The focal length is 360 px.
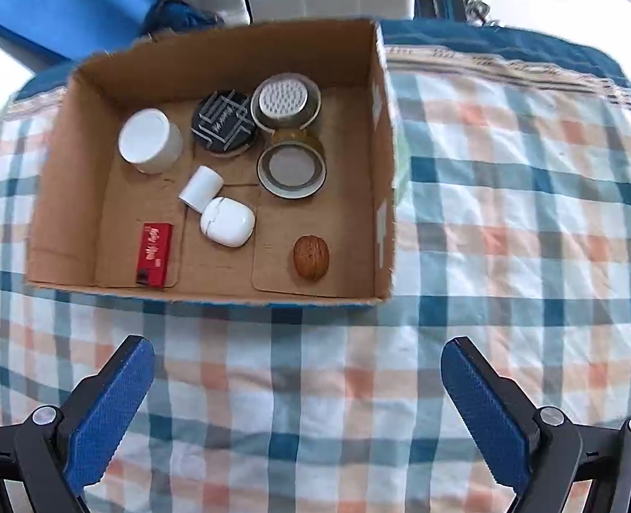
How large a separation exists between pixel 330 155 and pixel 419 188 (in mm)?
98

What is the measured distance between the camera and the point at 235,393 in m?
0.333

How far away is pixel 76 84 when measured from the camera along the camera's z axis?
0.986 feet

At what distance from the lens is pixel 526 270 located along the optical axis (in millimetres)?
329

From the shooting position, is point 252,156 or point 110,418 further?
point 252,156

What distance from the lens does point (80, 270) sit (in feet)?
1.108

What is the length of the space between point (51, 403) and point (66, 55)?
2.199 ft

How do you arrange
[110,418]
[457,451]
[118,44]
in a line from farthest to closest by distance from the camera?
[118,44] > [457,451] > [110,418]

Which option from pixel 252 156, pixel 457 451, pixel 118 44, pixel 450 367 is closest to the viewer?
pixel 450 367

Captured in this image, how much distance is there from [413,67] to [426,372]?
1.096 feet

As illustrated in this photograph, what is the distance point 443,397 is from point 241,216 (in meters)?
0.266

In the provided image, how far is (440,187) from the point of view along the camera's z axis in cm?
35.0

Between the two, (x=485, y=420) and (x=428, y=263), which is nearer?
(x=485, y=420)

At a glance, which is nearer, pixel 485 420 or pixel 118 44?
pixel 485 420

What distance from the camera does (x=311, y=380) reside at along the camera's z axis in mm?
330

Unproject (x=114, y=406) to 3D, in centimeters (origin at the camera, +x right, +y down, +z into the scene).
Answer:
(-5.4, 4.2, 8.1)

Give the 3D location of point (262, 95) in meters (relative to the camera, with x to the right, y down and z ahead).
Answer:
(-0.049, -0.154, 0.316)

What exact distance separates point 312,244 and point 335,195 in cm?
6.4

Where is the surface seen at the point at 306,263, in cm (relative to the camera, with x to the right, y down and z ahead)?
(-0.8, 0.6, 31.7)

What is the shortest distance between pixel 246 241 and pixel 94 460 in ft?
0.973

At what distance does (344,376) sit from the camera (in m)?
0.329

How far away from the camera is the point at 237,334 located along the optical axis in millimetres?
340

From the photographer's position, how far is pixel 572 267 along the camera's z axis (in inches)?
12.63
